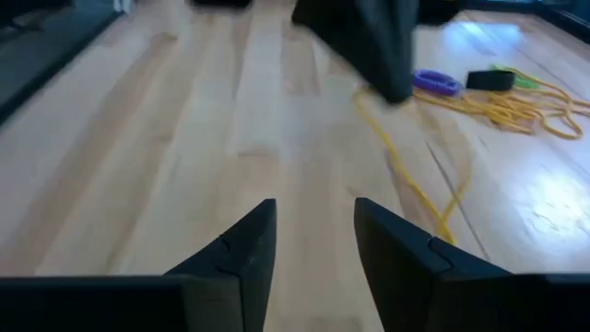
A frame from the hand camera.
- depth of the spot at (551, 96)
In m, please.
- Maybe 0.344 metres.
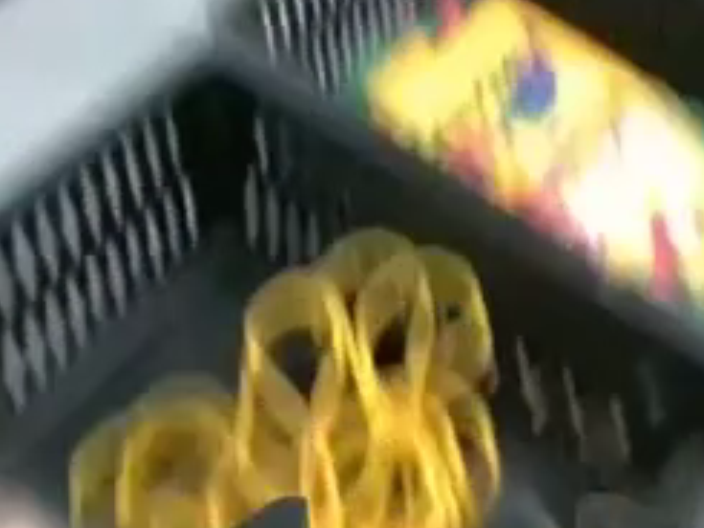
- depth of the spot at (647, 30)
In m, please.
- Maybe 0.285 metres.
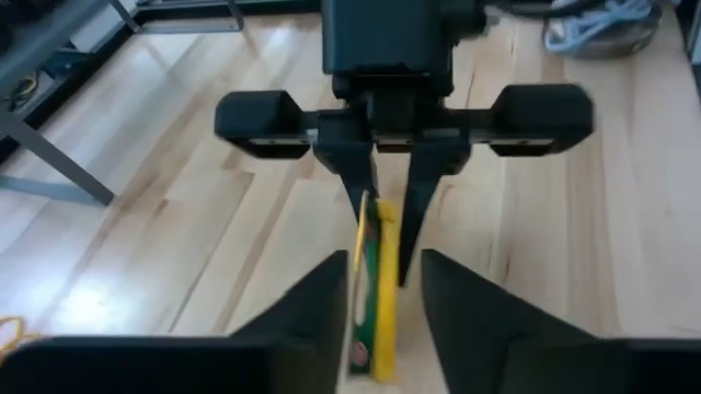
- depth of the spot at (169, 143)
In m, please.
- Maybe 0.392 metres.
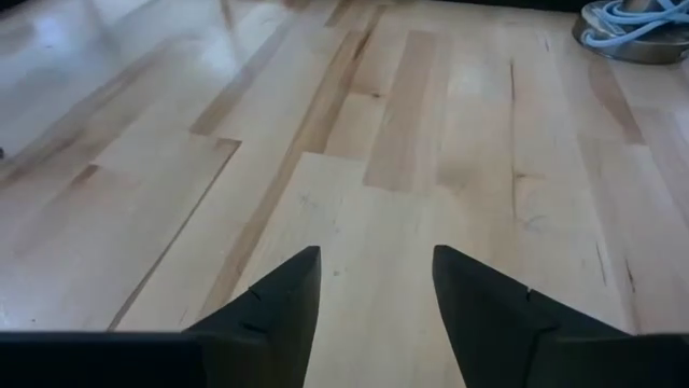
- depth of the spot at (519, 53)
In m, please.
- Maybe 0.311 metres.
